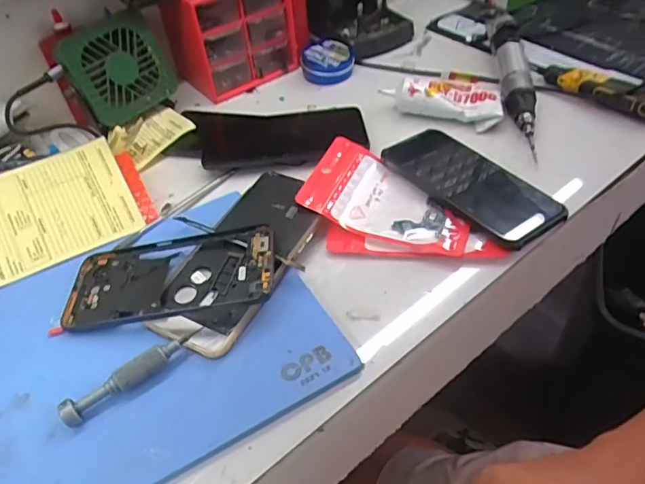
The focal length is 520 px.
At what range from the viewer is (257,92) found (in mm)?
640

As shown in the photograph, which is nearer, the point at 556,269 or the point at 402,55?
the point at 556,269

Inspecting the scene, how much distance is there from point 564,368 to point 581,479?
2.886ft

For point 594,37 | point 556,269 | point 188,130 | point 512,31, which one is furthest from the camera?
point 594,37

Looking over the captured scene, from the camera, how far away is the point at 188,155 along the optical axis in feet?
1.817

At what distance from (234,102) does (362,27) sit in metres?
0.228

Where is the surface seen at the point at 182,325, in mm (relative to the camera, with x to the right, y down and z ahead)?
(-109, 65, 405)

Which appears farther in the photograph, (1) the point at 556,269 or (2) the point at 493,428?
(2) the point at 493,428

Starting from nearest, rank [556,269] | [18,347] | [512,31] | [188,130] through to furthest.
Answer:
[18,347], [556,269], [188,130], [512,31]

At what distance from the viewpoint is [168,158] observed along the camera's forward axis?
22.17 inches

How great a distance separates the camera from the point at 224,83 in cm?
65.9

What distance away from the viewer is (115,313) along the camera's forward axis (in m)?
0.396

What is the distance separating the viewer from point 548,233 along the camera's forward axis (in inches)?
17.11

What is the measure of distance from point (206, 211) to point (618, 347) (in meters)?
0.909

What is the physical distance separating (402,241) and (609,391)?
0.849 m

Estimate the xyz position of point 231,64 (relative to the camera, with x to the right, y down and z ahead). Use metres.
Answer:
(-0.113, -0.220, 0.648)

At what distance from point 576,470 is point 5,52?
2.058 feet

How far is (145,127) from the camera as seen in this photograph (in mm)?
585

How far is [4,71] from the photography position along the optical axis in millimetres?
550

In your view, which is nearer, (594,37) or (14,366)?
(14,366)

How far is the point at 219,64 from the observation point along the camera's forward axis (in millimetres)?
644

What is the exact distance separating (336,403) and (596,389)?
91.2 cm

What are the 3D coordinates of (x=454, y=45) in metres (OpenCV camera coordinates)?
(0.182, -0.270, 0.718)
